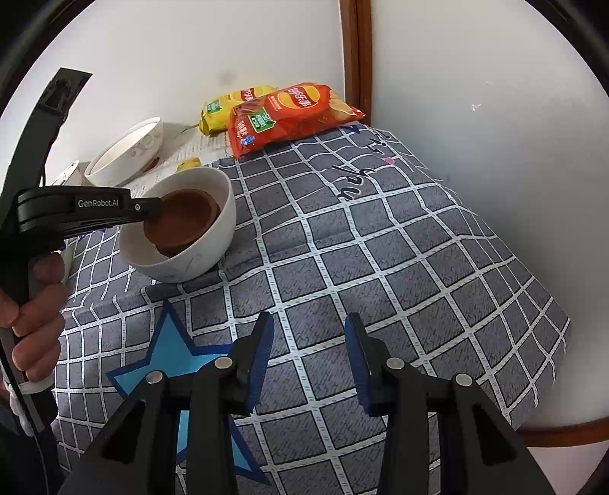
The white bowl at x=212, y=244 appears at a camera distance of 6.6 inches.
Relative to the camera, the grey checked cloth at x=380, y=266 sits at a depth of 7.6 inches.
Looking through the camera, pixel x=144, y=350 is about 6.5 inches away.
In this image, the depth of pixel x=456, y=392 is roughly 2.3 inches.
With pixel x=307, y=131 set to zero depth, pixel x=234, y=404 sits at -9.5 inches.
